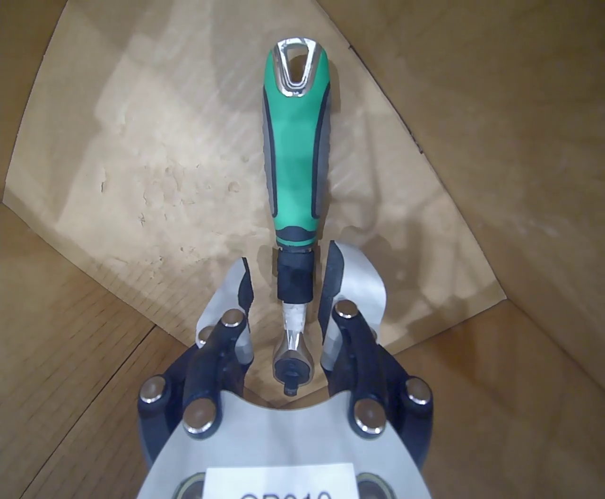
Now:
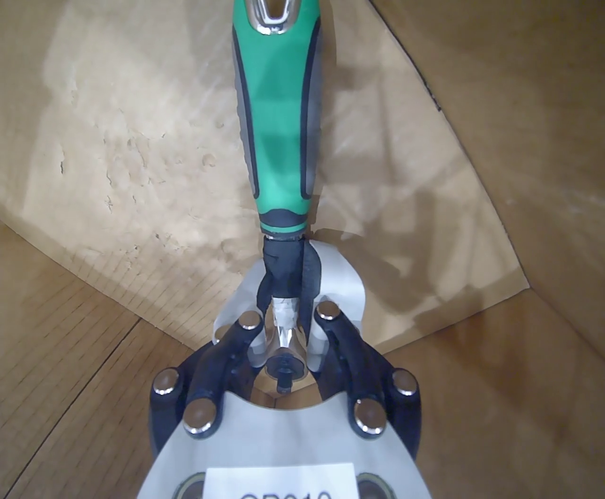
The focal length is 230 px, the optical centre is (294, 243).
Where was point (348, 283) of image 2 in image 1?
moved
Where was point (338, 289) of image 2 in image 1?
moved
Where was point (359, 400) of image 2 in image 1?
on the gripper
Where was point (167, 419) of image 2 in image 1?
on the gripper
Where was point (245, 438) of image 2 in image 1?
on the gripper
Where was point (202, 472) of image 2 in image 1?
on the gripper
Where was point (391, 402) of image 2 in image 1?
on the gripper
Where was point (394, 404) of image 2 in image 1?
on the gripper
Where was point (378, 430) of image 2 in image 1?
on the gripper
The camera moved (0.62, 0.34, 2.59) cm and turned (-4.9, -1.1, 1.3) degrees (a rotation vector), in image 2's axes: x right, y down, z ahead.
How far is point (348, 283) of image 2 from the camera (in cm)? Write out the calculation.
In image 1: it moved, so can't triangulate
Estimated depth ≈ 9.3 cm
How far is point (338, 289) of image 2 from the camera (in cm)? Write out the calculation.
In image 1: it moved, so can't triangulate
Estimated depth ≈ 9.2 cm
